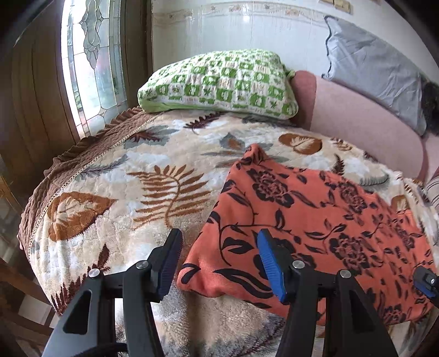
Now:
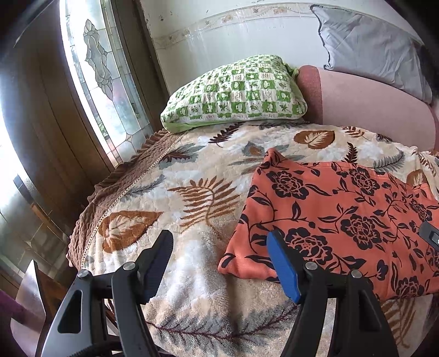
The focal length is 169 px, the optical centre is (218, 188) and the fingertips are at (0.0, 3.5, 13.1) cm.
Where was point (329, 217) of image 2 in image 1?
[316, 232]
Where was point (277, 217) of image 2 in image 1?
[257, 221]
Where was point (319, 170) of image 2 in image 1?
[306, 177]
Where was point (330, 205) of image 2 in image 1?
[317, 219]
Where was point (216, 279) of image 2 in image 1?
[172, 300]
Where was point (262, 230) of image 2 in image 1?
[238, 233]
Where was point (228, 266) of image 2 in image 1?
[191, 281]
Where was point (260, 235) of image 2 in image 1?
[235, 240]
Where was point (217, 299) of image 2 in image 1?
[174, 325]
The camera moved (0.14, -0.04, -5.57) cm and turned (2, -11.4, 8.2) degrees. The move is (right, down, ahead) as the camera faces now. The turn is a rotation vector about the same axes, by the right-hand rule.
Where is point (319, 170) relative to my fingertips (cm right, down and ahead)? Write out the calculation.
Match in image 1: (306, 177)
Lens distortion: too large to triangulate
Estimated depth ≈ 28.7 cm
Right of the camera ≈ 19.8 cm
Down from the camera ≈ -3.5 cm
Offset = (right, down, depth) − fingertips = (19.8, -3.5, 28.7) − (0.0, 3.5, 13.1) = (19.8, -7.0, 15.6) cm
Between the fingers? no
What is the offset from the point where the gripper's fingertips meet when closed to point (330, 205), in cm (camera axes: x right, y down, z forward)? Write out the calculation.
Match in image 1: (317, 219)
Lens distortion: too large to triangulate
Estimated depth ≈ 22.1 cm
Right of the camera ≈ 17.5 cm
Down from the camera ≈ 2.7 cm
Offset = (right, down, depth) − fingertips = (17.5, 2.7, 22.1) − (0.0, 3.5, 13.1) = (17.5, -0.8, 9.0) cm
Between the fingers? no
